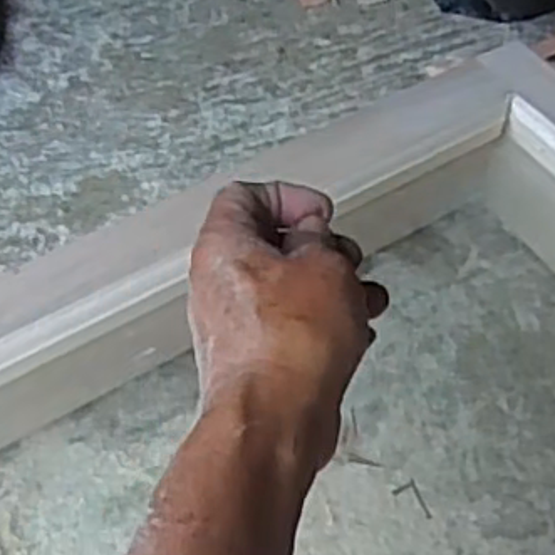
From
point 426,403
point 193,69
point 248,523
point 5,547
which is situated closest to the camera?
point 248,523

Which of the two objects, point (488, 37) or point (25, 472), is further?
point (488, 37)

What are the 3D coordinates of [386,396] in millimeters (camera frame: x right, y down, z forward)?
(74, 82, 657)

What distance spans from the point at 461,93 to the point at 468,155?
0.044m

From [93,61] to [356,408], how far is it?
1.375 feet

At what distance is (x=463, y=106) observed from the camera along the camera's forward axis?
0.690 metres

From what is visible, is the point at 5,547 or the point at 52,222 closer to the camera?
the point at 5,547

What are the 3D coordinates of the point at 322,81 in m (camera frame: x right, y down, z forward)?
(0.039, -0.174, 0.863)

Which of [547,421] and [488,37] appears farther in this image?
[488,37]

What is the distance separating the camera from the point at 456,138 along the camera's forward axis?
0.678 metres

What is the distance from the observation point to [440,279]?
724 mm

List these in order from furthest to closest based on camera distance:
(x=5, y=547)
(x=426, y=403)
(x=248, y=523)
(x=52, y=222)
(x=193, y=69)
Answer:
(x=193, y=69), (x=52, y=222), (x=426, y=403), (x=5, y=547), (x=248, y=523)

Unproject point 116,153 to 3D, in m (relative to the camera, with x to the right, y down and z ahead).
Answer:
(-0.134, -0.103, 0.792)

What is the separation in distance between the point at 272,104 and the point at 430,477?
369 millimetres

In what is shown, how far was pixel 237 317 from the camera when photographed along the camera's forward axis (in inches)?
13.42

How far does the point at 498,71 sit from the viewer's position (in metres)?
0.706

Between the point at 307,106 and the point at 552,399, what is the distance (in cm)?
33.2

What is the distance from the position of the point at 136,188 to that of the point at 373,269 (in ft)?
0.664

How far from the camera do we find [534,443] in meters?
0.647

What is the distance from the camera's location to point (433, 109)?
2.253 feet

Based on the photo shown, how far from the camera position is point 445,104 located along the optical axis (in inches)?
27.13

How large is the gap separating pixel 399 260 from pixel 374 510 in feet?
0.673

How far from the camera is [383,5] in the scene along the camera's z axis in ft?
3.037
